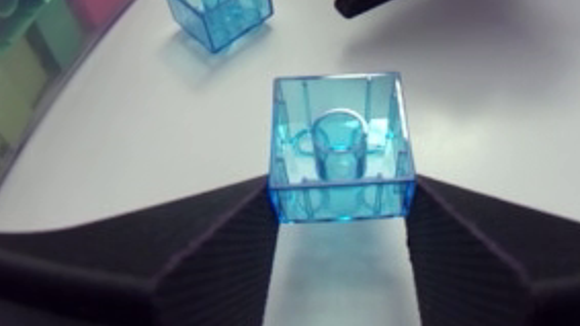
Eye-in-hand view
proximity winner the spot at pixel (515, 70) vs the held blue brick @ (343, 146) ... The held blue brick @ (343, 146).
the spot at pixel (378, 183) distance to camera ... 3.8 inches.
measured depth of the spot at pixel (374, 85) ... 4.4 inches.
